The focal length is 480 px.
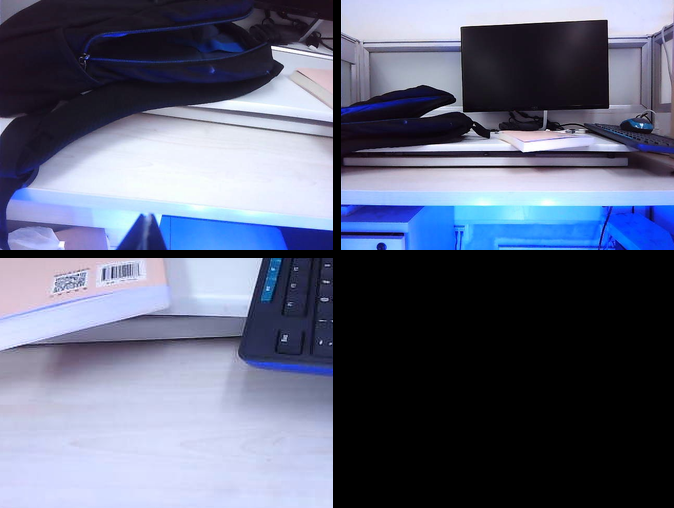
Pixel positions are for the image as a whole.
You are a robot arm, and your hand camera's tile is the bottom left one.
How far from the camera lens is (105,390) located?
1.198ft

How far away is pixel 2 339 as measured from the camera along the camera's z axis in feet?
1.093

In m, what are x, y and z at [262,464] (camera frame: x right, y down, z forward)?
(0.056, 0.048, 0.275)

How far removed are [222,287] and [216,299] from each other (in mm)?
14

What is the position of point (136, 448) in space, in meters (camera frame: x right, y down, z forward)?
(-0.019, 0.042, 0.311)

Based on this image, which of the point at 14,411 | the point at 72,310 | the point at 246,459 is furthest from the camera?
the point at 14,411

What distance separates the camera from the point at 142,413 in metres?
0.335

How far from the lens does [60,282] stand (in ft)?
1.135

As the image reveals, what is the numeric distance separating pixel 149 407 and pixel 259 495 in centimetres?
11.1

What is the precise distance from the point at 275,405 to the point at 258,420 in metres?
0.017

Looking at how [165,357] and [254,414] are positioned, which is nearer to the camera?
[254,414]

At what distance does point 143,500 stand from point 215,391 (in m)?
0.095

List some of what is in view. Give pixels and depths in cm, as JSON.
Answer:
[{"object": "book", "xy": [51, 266], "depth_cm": 37.0}, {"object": "desk", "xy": [211, 439], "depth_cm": 29.9}]

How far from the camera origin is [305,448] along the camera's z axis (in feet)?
0.904

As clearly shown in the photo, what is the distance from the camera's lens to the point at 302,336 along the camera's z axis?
24.4 cm

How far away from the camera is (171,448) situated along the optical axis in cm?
30.3

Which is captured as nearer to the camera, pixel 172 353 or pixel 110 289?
pixel 110 289

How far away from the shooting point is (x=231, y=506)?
0.847 ft
